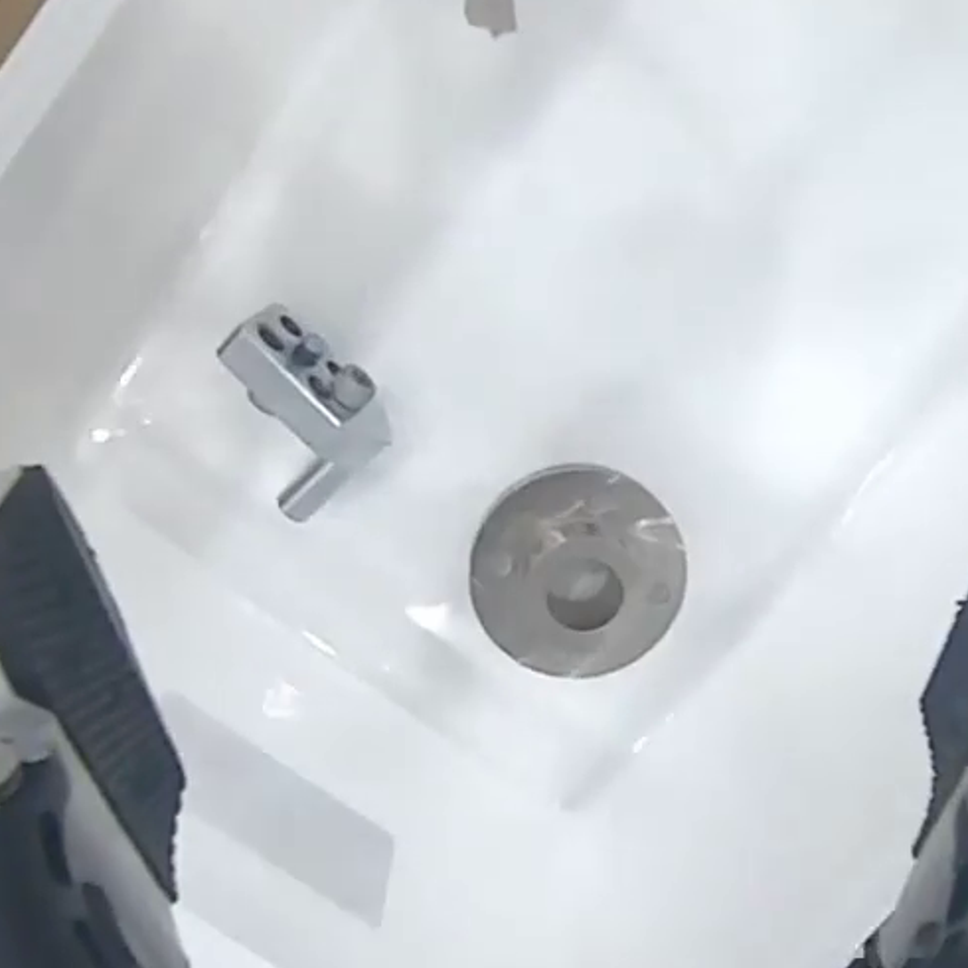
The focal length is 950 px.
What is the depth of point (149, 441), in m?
0.241
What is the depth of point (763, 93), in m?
0.227
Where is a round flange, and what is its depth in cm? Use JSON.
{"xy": [581, 603], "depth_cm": 24.1}
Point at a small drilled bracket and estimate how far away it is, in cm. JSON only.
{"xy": [307, 400], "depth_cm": 22.1}
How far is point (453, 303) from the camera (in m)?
0.236
